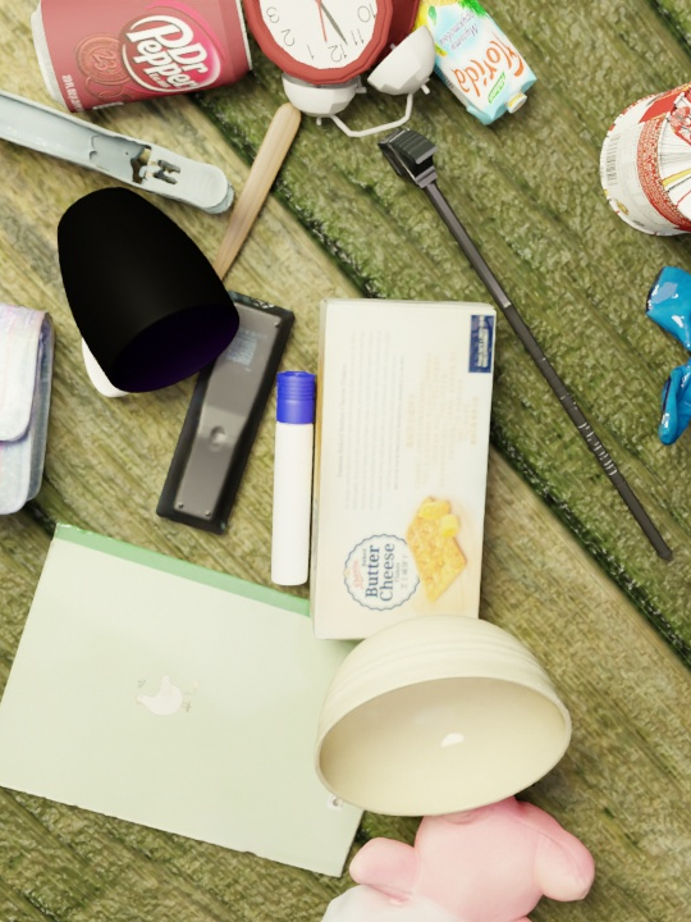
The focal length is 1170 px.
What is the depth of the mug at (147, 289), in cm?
68.9
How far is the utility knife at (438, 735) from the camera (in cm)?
77.7
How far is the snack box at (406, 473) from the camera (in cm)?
72.9
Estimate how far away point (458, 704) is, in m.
0.665
